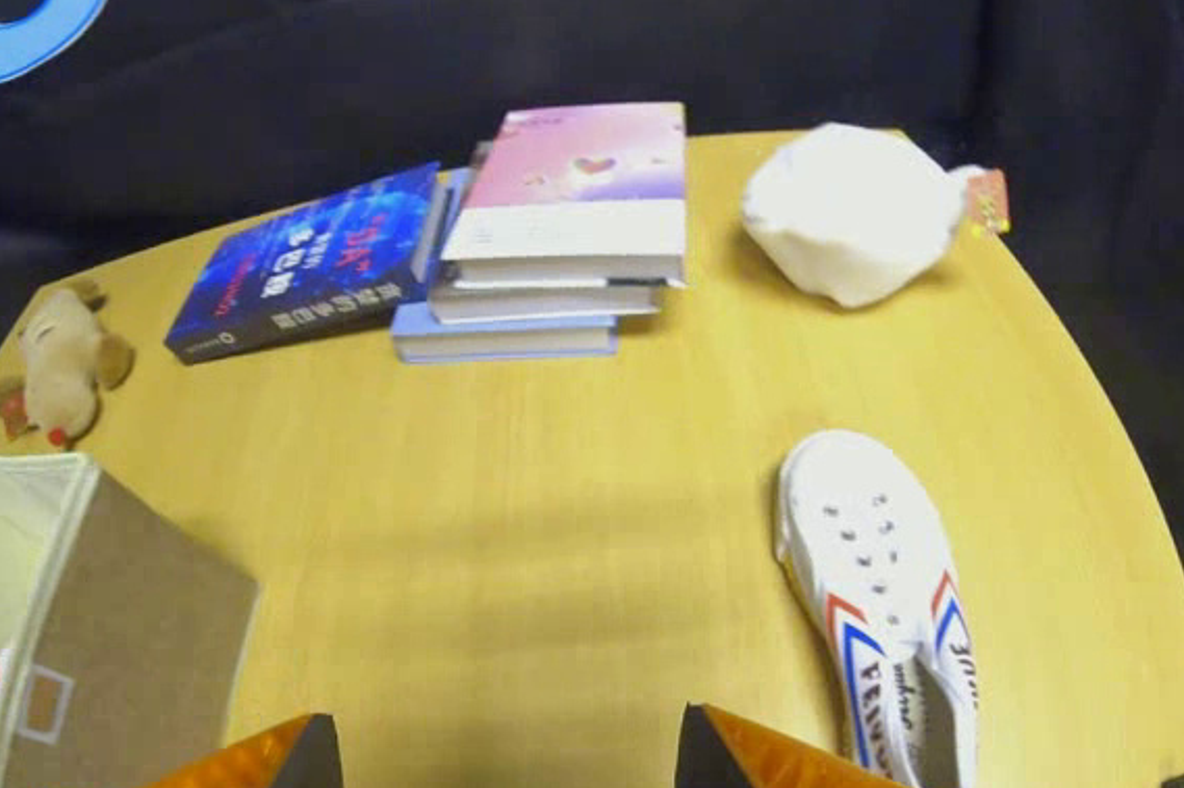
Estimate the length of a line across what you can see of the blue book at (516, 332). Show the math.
Physical span ≈ 16.0 cm
Edge pixels: (394, 332), (614, 332)
Apparent span = 614 - 394 = 220 px
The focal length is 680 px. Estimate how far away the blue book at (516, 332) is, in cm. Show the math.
Depth = focal length × physical span / apparent span = 680 × 16.0 / 220 = 49.5 cm
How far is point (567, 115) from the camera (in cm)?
54.6
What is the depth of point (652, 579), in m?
0.373
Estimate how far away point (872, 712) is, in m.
0.255
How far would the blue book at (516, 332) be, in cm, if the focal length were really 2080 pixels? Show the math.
Depth = focal length × physical span / apparent span = 2080 × 16.0 / 220 = 151.3 cm
